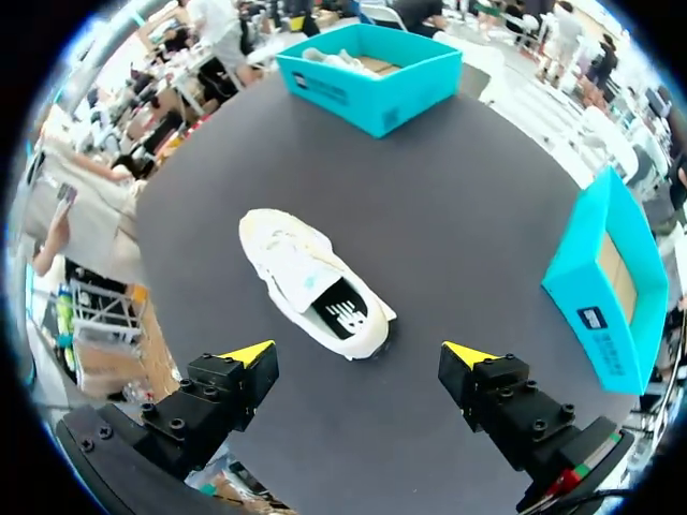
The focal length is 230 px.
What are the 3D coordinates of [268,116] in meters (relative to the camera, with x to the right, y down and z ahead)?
(-0.241, -0.394, 0.474)

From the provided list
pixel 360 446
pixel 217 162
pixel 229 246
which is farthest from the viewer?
pixel 217 162

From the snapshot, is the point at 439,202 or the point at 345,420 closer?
the point at 345,420

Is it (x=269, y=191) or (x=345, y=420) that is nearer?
(x=345, y=420)

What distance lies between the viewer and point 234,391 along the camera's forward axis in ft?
0.217

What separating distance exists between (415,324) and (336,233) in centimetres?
18.9

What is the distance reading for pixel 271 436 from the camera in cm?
28.2

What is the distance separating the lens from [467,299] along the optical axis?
31.4 centimetres

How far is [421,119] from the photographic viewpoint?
413mm

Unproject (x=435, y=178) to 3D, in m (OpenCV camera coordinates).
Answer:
(0.137, -0.154, 0.371)

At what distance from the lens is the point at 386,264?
34.1cm

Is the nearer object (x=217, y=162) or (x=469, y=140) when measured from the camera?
(x=469, y=140)

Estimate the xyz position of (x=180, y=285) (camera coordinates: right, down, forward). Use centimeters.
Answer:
(-38.5, 4.7, 37.5)

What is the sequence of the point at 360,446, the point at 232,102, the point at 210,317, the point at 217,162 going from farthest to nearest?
the point at 232,102
the point at 217,162
the point at 210,317
the point at 360,446

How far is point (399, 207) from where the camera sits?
0.363m

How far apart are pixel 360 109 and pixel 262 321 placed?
42.4cm

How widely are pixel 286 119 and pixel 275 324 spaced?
476 mm

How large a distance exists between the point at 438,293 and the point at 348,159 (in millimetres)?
292

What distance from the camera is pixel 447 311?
0.313 m

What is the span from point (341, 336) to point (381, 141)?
36.8 cm

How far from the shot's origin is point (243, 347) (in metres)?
0.330

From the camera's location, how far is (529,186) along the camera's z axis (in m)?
0.349

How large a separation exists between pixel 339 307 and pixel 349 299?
0.016 m
